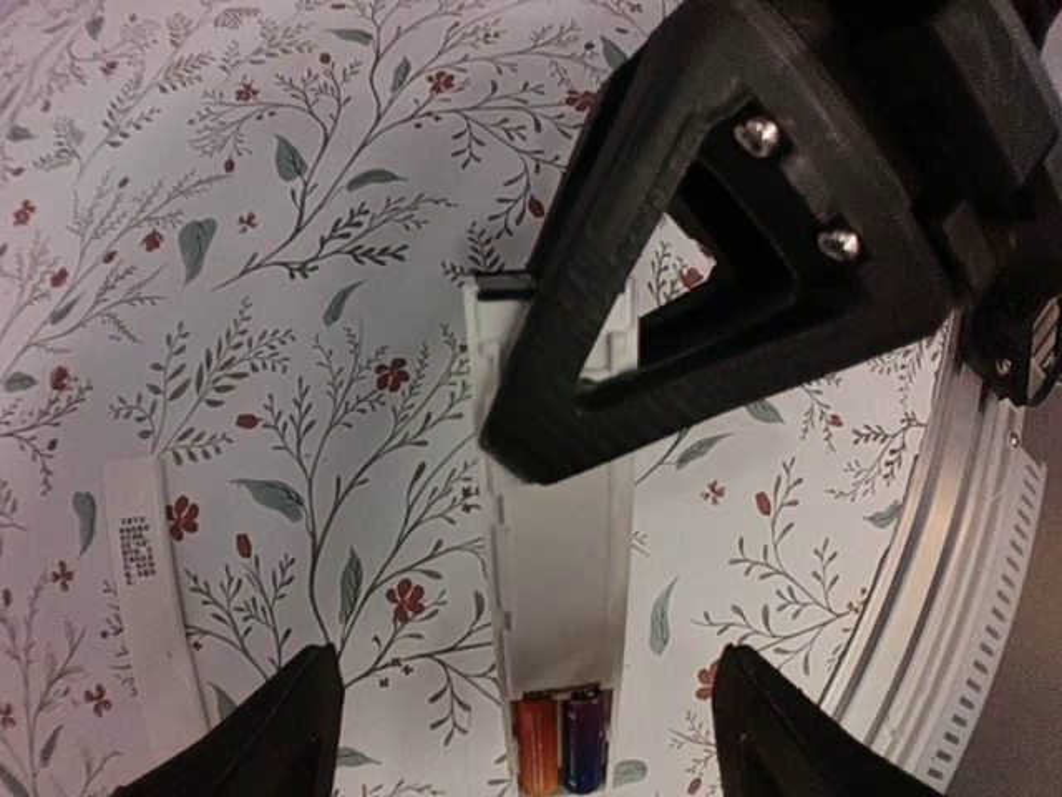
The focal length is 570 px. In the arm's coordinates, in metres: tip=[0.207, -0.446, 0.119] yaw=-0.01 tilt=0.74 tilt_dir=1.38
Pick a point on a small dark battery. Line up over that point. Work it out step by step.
Small dark battery: pixel (584, 723)
Where the gripper would land: (513, 662)
Error right in the picture ≈ 0.019 m
Error up in the picture ≈ -0.019 m
Picture right, in the arm's axes = (cos(yaw), sin(yaw)) = (cos(-0.01), sin(-0.01)) = (1.000, -0.010)
Picture up, in the arm's axes = (-sin(yaw), cos(yaw)) = (0.010, 1.000)
Move = error right * picture right + error up * picture up = 0.019 * (1.000, -0.010) + (-0.019) * (0.010, 1.000) = (0.019, -0.019) m
New position = tip + move = (0.207, -0.446) + (0.019, -0.019) = (0.226, -0.465) m
Distance to move = sqrt(0.019^2 + (-0.019)^2) = 0.027 m
Lined up to begin with (within 0.02 m)? 0.027 >= 0.02, so no
